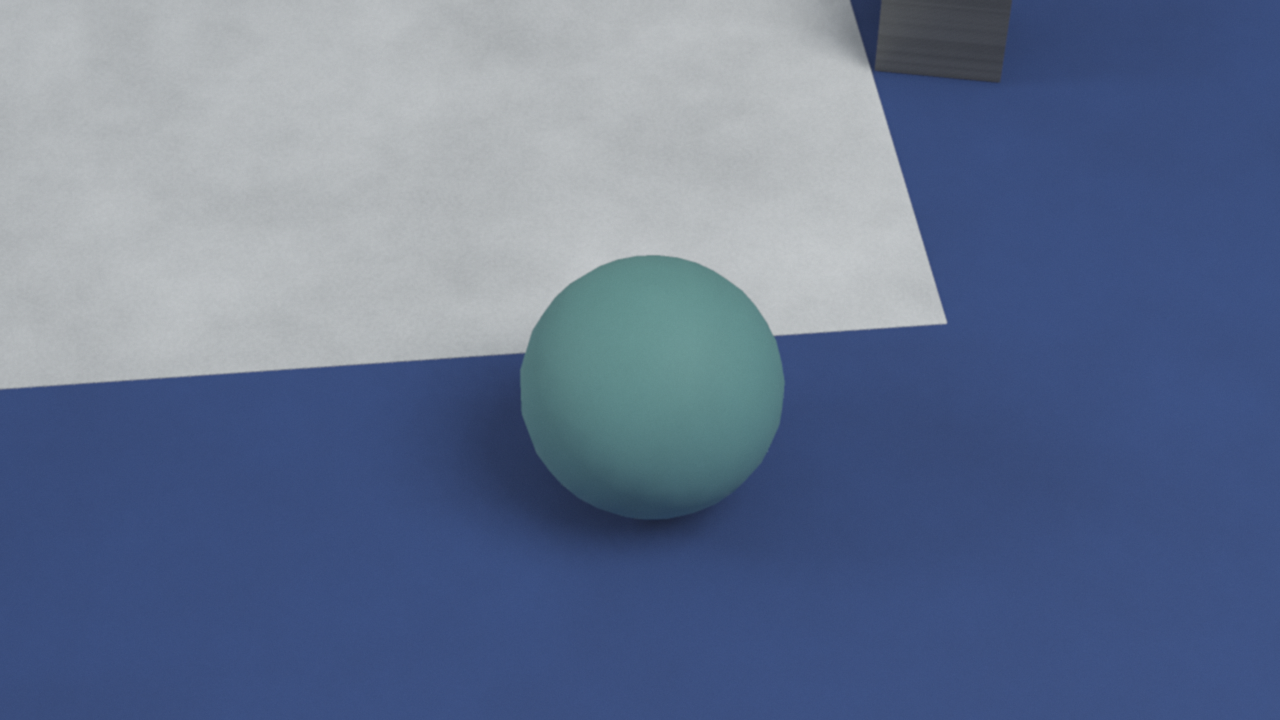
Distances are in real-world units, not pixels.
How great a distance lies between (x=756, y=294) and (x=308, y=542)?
129 millimetres

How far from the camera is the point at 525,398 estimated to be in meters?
0.512

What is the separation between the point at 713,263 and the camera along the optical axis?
23.32 inches

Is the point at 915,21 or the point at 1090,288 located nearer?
the point at 1090,288

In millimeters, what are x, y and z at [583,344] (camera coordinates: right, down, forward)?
(-12, -3, 498)

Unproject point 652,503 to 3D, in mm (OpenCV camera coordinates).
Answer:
(3, 30, 506)

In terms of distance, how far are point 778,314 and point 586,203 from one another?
0.202 ft

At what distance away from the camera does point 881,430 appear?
1.812 ft

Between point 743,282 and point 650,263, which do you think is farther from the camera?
point 743,282

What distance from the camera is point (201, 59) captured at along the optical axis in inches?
25.55

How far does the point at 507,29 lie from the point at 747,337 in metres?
0.189

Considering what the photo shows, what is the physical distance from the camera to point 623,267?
1.672 ft

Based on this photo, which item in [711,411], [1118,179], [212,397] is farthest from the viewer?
[1118,179]

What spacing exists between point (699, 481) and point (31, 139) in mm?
224

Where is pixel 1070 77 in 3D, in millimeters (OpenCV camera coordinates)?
(116, -76, 649)

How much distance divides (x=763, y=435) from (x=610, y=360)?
38 millimetres

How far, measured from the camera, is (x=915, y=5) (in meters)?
0.632

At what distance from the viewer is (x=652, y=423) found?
49.3 centimetres

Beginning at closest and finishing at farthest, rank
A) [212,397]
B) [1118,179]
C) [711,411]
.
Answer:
[711,411]
[212,397]
[1118,179]

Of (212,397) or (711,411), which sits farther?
(212,397)

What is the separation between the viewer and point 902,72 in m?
0.648

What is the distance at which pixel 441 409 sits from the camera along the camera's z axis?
555 mm

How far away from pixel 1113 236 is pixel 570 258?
5.33 inches
